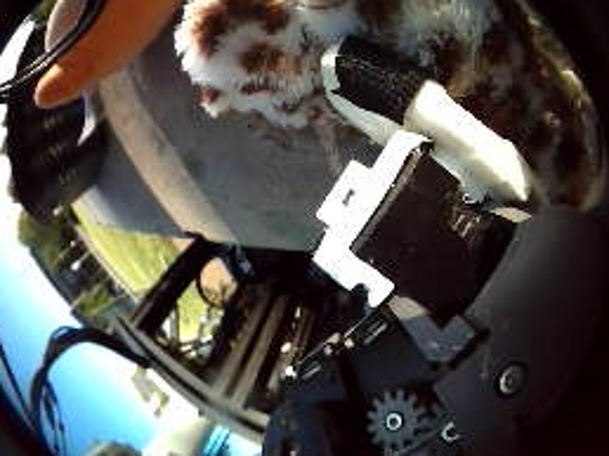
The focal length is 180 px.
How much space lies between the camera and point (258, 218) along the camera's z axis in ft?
0.528

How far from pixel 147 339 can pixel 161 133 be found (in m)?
0.360

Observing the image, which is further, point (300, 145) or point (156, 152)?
point (156, 152)

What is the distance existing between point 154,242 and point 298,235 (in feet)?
6.949

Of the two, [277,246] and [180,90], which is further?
[277,246]

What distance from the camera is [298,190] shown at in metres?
0.130

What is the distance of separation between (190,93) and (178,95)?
0.045 ft

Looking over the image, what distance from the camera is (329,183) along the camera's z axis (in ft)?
0.395

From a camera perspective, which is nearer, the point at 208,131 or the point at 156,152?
the point at 208,131

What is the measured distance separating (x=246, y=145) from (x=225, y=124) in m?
0.022

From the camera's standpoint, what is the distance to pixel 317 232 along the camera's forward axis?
0.506 ft

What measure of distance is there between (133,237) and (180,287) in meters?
2.543

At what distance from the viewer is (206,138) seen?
0.116m

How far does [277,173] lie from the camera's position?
125 mm

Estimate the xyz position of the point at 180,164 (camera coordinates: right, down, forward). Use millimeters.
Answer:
(-117, -60, 139)

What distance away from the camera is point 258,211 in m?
0.155

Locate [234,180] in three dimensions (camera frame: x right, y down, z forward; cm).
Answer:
(-5.7, -3.9, 13.8)

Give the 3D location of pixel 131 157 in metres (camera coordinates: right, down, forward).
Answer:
(-0.212, -0.086, 0.147)

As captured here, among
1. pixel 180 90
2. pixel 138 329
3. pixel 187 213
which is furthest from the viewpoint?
pixel 138 329

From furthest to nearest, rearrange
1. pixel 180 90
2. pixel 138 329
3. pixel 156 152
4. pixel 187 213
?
pixel 138 329
pixel 187 213
pixel 156 152
pixel 180 90

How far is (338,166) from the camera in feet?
0.364

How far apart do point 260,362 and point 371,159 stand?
227 mm

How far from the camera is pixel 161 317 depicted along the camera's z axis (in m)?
0.258
